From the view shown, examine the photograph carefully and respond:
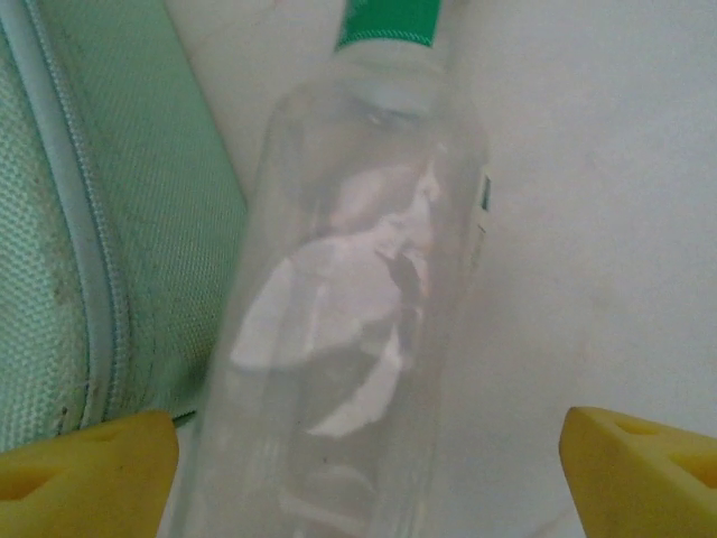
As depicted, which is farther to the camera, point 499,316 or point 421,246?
point 499,316

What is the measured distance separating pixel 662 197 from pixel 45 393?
16.9 centimetres

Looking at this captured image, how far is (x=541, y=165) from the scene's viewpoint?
146 millimetres

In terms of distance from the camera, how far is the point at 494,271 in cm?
14.8

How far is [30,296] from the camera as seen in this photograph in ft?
0.264

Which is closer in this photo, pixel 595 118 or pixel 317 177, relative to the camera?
pixel 317 177

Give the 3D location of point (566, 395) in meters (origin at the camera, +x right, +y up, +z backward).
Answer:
(0.067, -0.041, -0.141)

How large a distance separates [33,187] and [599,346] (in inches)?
6.12

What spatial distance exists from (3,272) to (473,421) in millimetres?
134

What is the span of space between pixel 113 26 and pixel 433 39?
9.3 cm

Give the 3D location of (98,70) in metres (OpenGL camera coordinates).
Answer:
(-0.066, 0.050, -0.111)

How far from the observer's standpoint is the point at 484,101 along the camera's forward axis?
151 mm

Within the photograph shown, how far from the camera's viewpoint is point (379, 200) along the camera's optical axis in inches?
3.85

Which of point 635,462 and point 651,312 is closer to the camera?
point 635,462

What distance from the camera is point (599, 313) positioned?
140 mm

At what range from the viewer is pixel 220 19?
17.6cm

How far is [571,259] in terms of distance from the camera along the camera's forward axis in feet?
0.467
